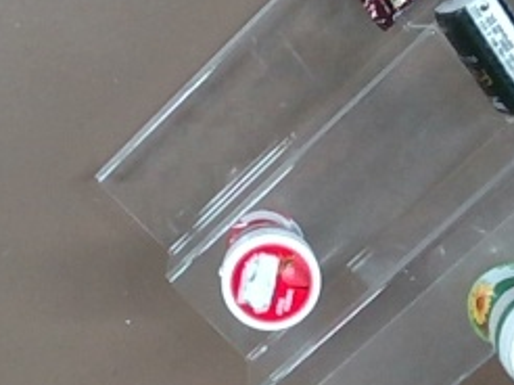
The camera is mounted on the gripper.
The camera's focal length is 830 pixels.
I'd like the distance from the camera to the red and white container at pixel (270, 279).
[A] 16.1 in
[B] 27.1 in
[A]
